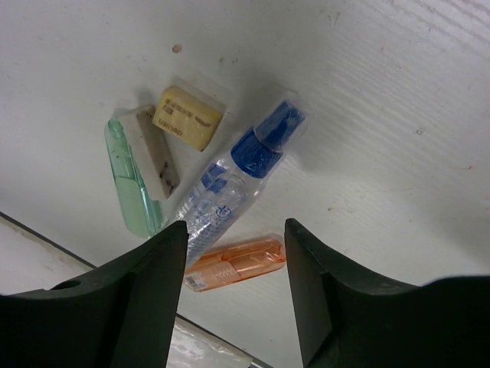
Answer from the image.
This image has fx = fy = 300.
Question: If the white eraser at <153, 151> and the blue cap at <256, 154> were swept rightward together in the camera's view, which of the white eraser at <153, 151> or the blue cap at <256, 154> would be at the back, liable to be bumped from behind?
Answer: The white eraser.

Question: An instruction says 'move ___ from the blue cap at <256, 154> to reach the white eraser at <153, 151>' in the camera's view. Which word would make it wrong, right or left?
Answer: Right.

